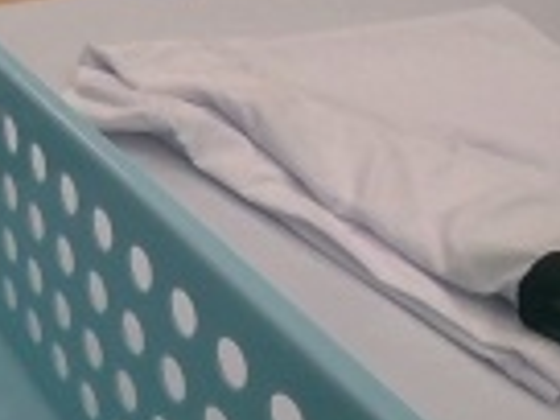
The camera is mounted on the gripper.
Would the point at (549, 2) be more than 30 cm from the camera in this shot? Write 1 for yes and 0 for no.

1

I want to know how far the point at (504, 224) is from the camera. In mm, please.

319 mm.

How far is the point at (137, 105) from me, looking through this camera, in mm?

Close to 355 mm.

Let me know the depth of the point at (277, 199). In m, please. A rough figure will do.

Approximately 0.32 m.

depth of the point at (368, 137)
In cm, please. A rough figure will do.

Its depth is about 36 cm.

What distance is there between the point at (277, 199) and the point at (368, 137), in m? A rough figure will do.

Estimated: 0.06 m.

